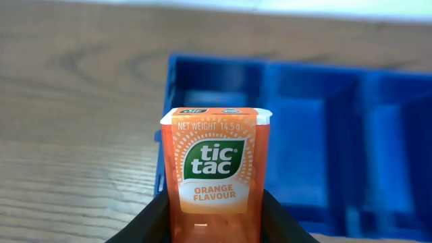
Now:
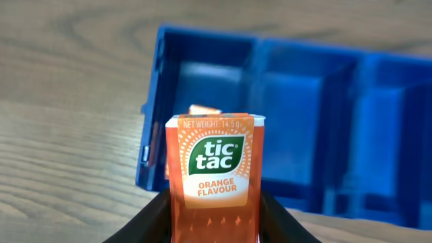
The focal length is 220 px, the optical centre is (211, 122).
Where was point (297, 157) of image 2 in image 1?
[310, 179]
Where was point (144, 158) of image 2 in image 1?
[159, 189]
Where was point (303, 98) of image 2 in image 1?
[308, 119]
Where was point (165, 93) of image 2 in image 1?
hidden
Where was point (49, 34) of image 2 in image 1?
[50, 70]
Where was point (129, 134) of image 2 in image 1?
[134, 167]
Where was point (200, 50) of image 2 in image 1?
[208, 77]
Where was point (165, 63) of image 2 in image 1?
[175, 89]
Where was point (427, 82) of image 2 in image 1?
[421, 97]
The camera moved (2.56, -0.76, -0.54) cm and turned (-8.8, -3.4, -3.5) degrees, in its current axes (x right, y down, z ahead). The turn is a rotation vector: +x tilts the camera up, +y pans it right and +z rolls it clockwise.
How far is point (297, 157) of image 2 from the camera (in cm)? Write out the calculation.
Match in image 1: (310, 179)
Lens distortion: small
Corrected for the turn = (310, 179) rotated by (8.8, 3.4, 3.5) degrees = (320, 151)
Parallax in x = 320 - 297 = 23 px
Pixels from centre = 320 - 211 = 109 px
Depth = (focal length * move right - pixels from centre * move ahead) / parallax = (220 * 2.56 - 109 * (-0.54)) / 23 = (563.2 - (-58.86)) / 23 = 622.06 / 23 = 27.0 cm
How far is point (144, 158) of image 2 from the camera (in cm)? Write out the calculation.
Match in image 1: (159, 189)
Lens distortion: small
Corrected for the turn = (159, 189) rotated by (8.8, 3.4, 3.5) degrees = (171, 150)
Parallax in x = 171 - 144 = 27 px
Pixels from centre = 171 - 211 = -40 px
Depth = (focal length * move right - pixels from centre * move ahead) / parallax = (220 * 2.56 - (-40) * (-0.54)) / 27 = (563.2 - 21.6) / 27 = 541.6 / 27 = 20.1 cm
